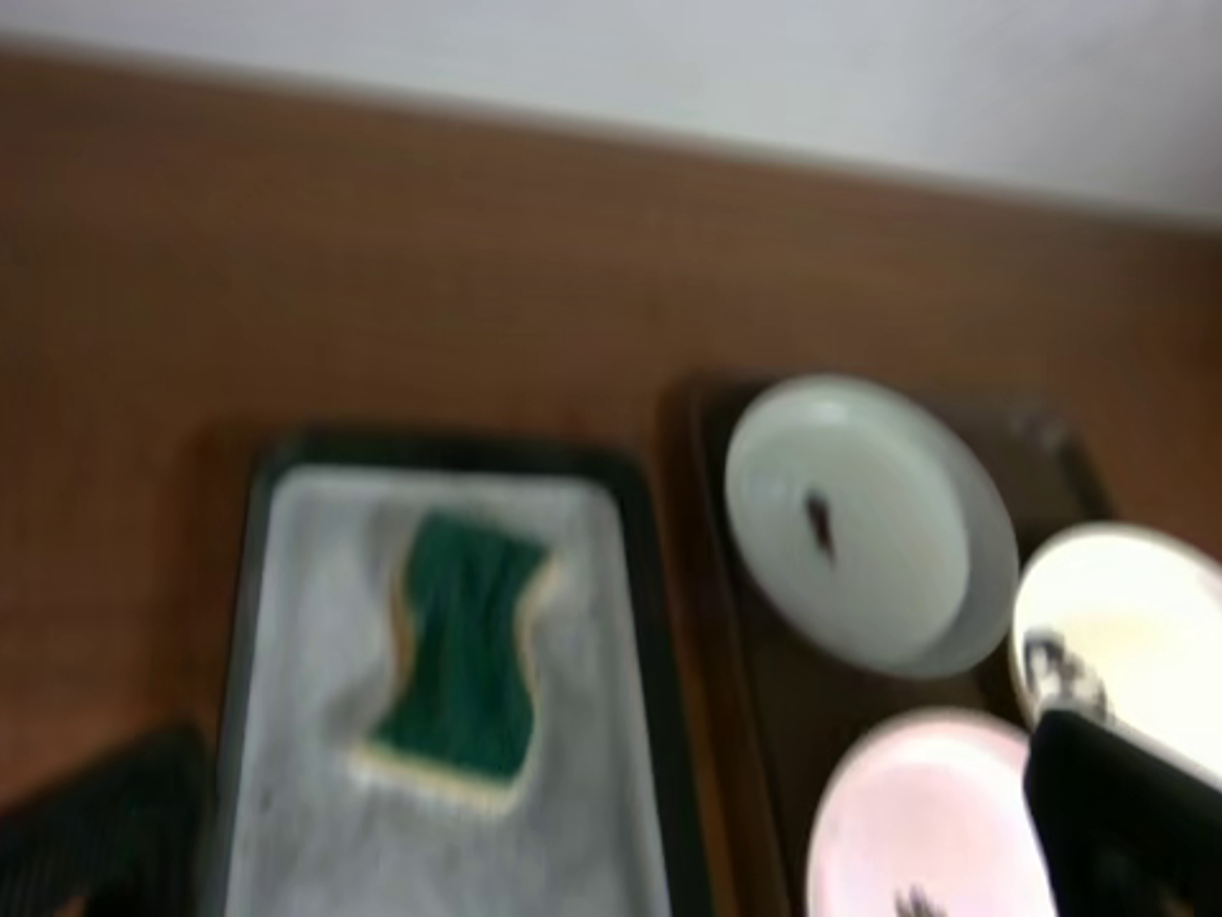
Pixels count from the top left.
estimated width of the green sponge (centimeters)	6.3
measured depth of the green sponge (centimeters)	33.6
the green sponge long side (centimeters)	11.5
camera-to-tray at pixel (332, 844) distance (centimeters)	32.5
